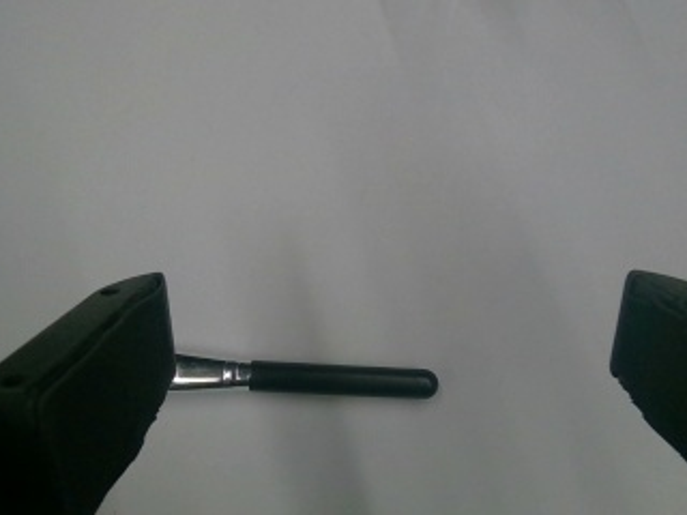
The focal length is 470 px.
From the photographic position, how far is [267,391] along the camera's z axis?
0.596 feet

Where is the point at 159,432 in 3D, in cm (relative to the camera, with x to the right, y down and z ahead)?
(-7.0, 6.7, 18.0)

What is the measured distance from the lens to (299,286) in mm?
202

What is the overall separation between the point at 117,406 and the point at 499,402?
0.556 ft

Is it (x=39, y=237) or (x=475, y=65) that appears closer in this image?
(x=39, y=237)

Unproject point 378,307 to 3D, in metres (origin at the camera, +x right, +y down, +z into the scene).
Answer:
(0.016, 0.022, 0.203)

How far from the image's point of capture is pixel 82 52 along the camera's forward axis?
0.223m

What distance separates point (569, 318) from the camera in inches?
8.30

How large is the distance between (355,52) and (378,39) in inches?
0.61

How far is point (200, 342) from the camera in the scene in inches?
7.53

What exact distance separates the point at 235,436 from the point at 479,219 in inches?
5.64

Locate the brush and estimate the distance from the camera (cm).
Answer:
(338, 380), 18.2 cm

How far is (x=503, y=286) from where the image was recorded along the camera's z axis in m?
0.212

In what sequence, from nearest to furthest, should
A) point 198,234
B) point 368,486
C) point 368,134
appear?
point 368,486
point 198,234
point 368,134

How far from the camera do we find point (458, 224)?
0.218 metres

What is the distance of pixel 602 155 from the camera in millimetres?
238

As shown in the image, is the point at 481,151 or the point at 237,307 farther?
the point at 481,151

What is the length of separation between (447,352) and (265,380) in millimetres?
78
